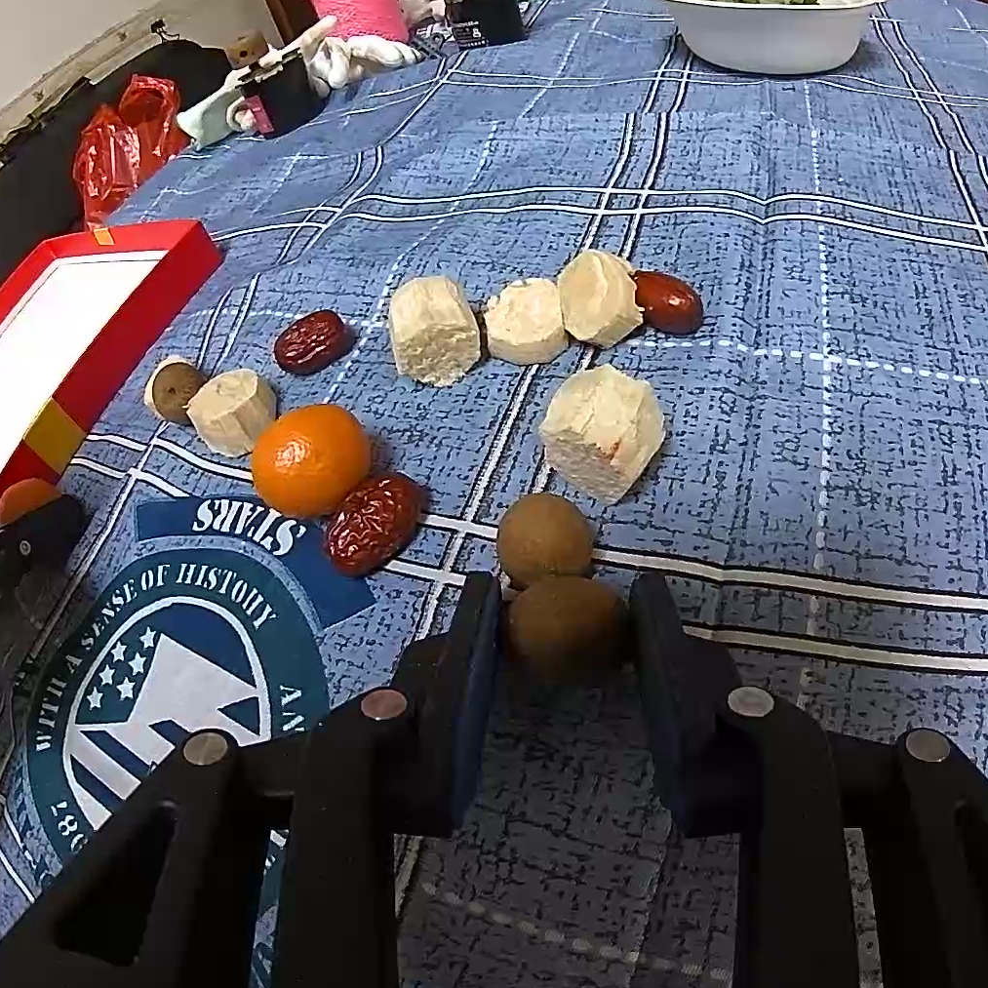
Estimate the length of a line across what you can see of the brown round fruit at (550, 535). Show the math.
Real size ~ 2.1 cm
Opposite edges: (497, 547), (591, 527)
Size in the image = sqrt((591 - 497)**2 + (547 - 527)**2) = 96 px
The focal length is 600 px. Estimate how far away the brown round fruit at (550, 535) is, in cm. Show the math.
Depth = focal length * real size / size in the image = 600 * 2.1 / 96 = 13.1 cm
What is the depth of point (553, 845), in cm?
10.1
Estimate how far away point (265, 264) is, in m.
0.265
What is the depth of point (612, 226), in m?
0.220
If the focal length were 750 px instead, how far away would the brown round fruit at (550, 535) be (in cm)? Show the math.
Depth = focal length * real size / size in the image = 750 * 2.1 / 96 = 16.4 cm
